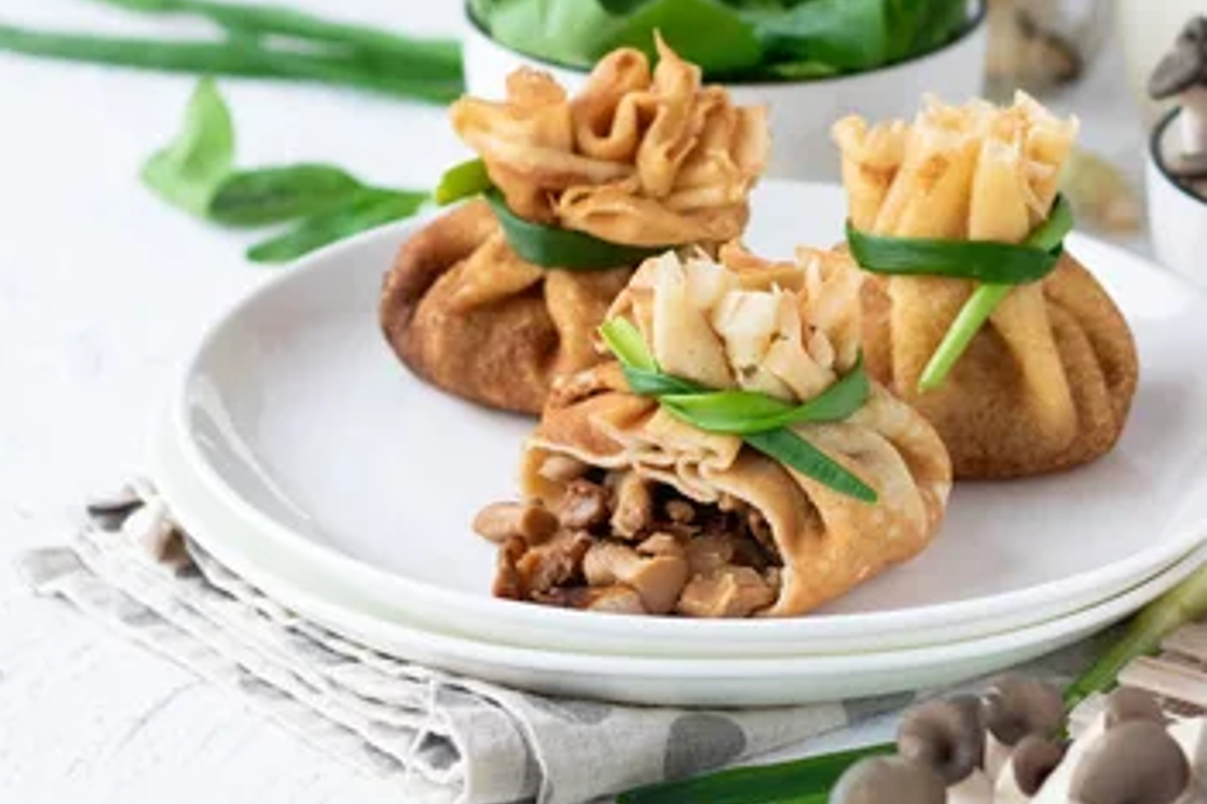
Hey, how wide's the green onion strip garnish at 751,410 in inches? Just the number.
Answer:
0.4
Check whether the crepe purse with mushroom filling at 713,486 measures more than 5 inches from side to side. (yes/no)
Answer:
no
Any idea how far the green onion strip garnish at 751,410 is from the crepe purse with mushroom filling at 713,486 in inches? Just the number.
Answer:
0.7
Estimate the distance between the camera and the crepe purse with mushroom filling at 713,486. Measure in inches. Just the number.
Answer:
37.4
